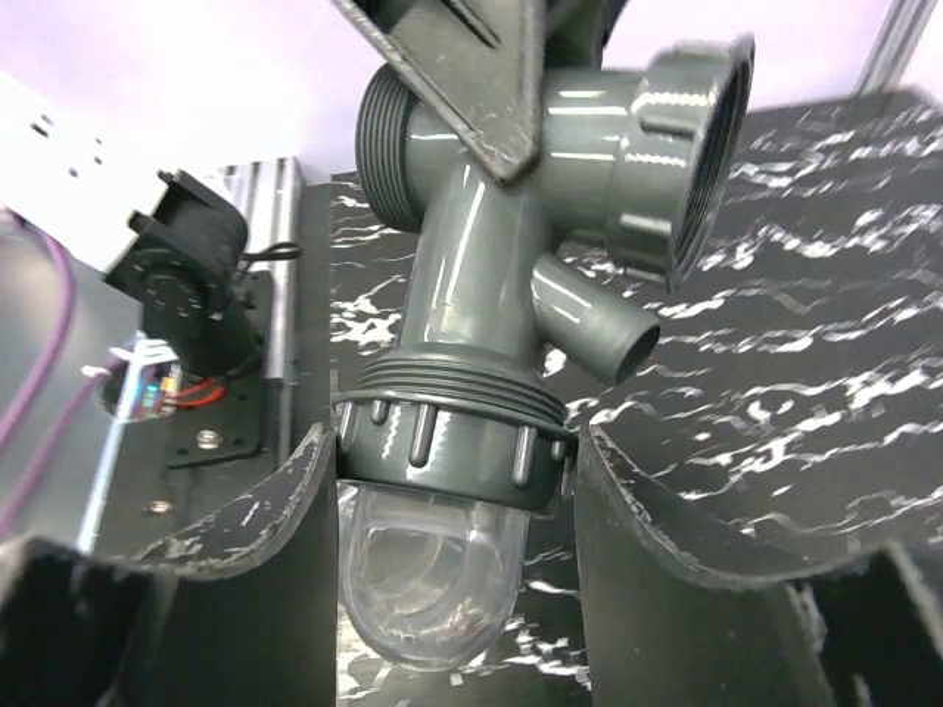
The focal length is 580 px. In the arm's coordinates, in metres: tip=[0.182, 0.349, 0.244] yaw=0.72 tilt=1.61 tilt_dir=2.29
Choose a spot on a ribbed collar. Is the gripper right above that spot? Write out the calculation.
Ribbed collar: at (442, 421)
Going straight down, the gripper lands at: (470, 434)
Gap right in the picture ≈ -0.005 m
Gap up in the picture ≈ -0.009 m, ignoring height (the point only appears above the landing spot because of the viewpoint)
Picture right, in the arm's axes = (cos(yaw), sin(yaw)) = (cos(0.72), sin(0.72)) = (0.752, 0.659)
Picture up, in the arm's axes = (-sin(yaw), cos(yaw)) = (-0.659, 0.752)
Move = gap right * picture right + gap up * picture up = -0.005 * (0.752, 0.659) + (-0.009) * (-0.659, 0.752) = (0.002, -0.010) m
New position = tip + move = (0.182, 0.349) + (0.002, -0.010) = (0.184, 0.339) m
Distance to move = sqrt(0.002^2 + (-0.010)^2) = 0.010 m
Lined up (within 0.02 m)? 0.010 < 0.02, so yes
